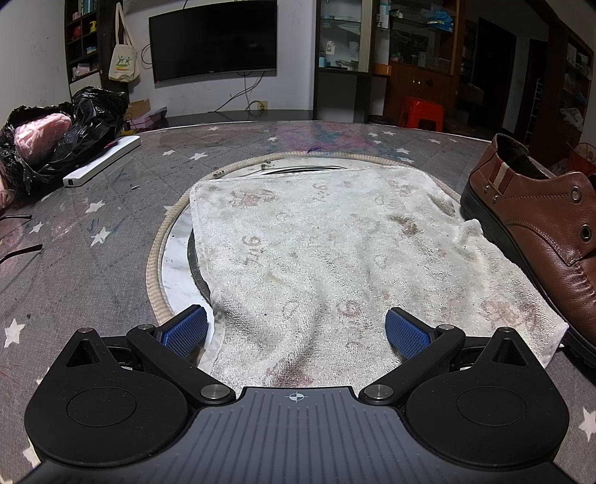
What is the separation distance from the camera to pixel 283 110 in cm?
209.4

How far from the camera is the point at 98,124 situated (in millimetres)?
302

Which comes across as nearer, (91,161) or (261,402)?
(261,402)

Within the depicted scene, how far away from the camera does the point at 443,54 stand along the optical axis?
73.06 inches

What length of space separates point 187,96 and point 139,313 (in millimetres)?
2382

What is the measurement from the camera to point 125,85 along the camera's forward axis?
5.748ft

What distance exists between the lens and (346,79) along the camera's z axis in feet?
6.262

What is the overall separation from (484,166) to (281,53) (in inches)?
85.43

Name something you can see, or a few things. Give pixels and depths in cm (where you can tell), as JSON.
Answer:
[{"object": "grey quilted star-print table cover", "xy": [93, 268], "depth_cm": 17.4}, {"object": "stained white terry towel", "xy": [328, 253], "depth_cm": 19.5}, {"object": "long white bar", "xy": [100, 161], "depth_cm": 31.0}, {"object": "crumpled black plastic bag", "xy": [75, 130], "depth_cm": 29.2}, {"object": "brown leather lace-up shoe", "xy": [551, 231]}]

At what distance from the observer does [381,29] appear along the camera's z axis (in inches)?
62.28

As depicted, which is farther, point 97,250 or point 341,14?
point 341,14

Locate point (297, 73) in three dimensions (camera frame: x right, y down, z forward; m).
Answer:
(0.012, -1.372, 1.936)

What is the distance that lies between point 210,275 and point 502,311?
0.652 feet

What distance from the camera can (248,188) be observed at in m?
0.270

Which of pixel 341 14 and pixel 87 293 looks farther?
pixel 341 14

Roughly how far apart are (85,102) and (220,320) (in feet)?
1.369

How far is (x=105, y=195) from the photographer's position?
26.3 cm

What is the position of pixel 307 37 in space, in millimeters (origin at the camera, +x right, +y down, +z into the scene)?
(88, -1623, 1734)
